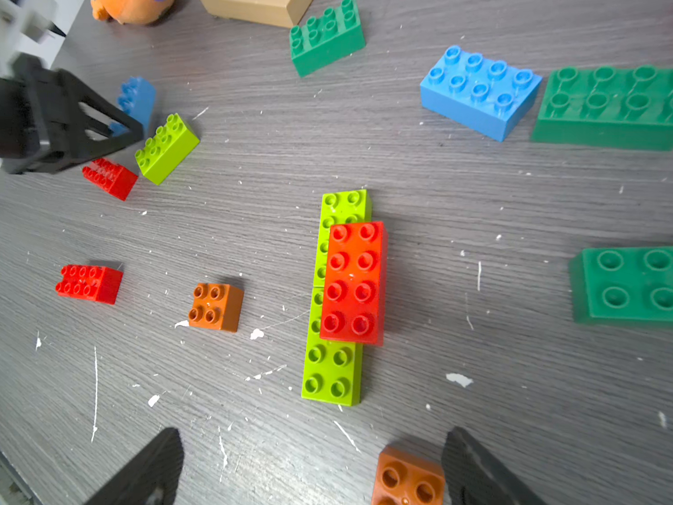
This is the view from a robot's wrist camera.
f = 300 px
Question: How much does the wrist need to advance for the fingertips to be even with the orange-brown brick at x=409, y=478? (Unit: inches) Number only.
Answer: 1.0

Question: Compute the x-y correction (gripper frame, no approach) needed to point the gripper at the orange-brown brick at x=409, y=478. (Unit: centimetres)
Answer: right: 4.4, then down: 6.3

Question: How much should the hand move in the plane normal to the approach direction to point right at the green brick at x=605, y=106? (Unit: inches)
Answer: right: 5.8, then up: 3.5

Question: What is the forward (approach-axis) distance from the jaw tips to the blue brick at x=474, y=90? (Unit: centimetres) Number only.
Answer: 15.0

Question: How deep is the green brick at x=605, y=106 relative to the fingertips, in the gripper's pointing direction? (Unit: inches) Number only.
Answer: 4.4

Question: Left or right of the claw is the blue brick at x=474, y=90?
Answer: right

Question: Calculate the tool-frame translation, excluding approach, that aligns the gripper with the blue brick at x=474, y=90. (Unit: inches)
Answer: right: 3.8, then up: 3.9

